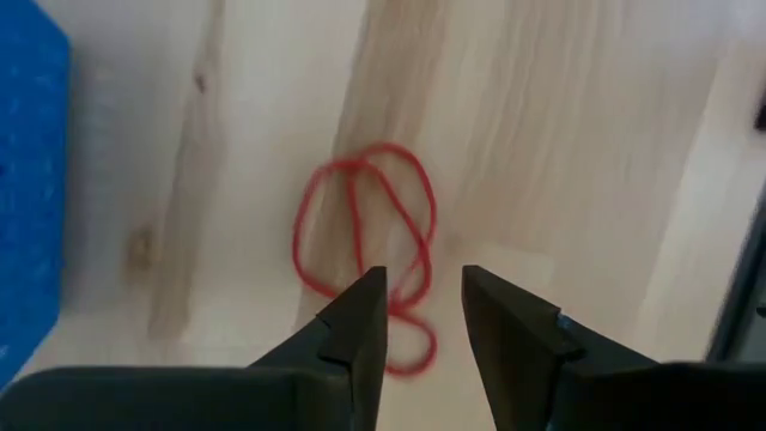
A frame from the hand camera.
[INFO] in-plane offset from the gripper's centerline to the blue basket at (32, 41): Left: 0.094 meters, up: 0.064 meters
